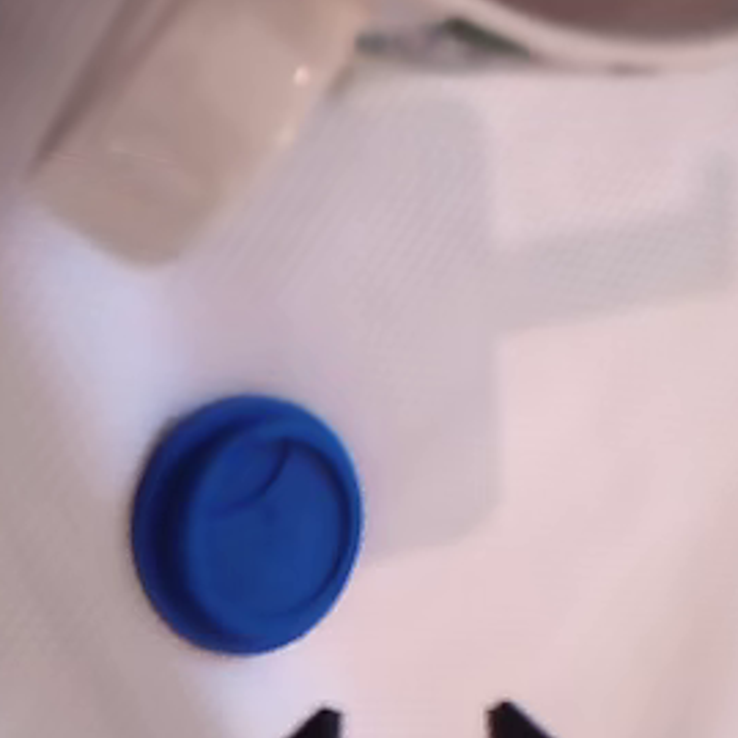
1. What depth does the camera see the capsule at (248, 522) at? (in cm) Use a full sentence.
The z-distance from the camera to the capsule at (248, 522) is 21.1 cm.
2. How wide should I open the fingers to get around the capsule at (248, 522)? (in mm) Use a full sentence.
To fit around the capsule at (248, 522), the fingers should spread 40 mm.
